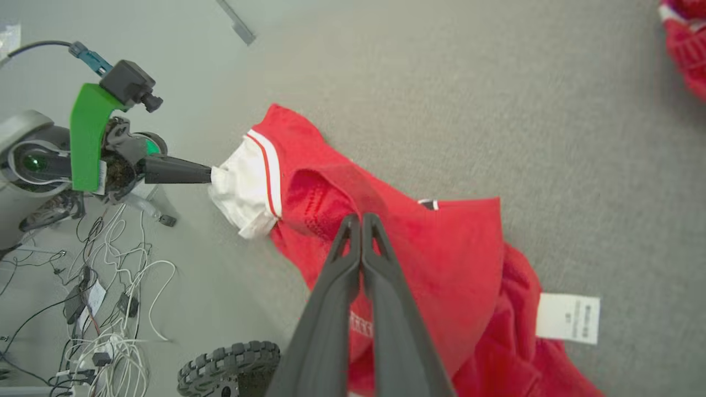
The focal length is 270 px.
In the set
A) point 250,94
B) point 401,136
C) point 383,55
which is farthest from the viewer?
point 250,94

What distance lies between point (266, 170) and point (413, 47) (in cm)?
21.1

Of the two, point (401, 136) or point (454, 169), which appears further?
point (401, 136)

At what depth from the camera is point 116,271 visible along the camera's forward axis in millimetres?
1108

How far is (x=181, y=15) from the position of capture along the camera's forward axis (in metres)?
1.070

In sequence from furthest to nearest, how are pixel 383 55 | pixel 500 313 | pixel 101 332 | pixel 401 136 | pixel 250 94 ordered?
pixel 101 332 > pixel 250 94 > pixel 383 55 > pixel 401 136 > pixel 500 313

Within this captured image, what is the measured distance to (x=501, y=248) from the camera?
163mm

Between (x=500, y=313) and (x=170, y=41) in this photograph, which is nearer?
(x=500, y=313)

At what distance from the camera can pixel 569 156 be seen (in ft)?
0.587

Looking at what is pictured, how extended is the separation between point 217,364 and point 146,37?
122.9 cm

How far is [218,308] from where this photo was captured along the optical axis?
2.543 ft

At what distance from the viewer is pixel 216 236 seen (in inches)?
14.87

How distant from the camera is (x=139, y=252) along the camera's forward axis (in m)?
1.100

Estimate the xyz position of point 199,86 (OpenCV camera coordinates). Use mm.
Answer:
(-699, -511, 1223)

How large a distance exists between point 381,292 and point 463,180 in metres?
0.161

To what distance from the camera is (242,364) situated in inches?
20.03

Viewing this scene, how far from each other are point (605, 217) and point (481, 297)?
0.297 feet

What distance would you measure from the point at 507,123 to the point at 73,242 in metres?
2.107

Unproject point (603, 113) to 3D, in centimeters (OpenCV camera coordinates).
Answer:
(17.0, -5.8, 17.9)

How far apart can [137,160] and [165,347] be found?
2.568 feet

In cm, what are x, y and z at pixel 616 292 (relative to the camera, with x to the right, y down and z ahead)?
(14.3, 5.1, 14.3)

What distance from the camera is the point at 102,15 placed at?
931mm

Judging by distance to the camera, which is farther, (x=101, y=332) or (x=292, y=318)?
(x=101, y=332)
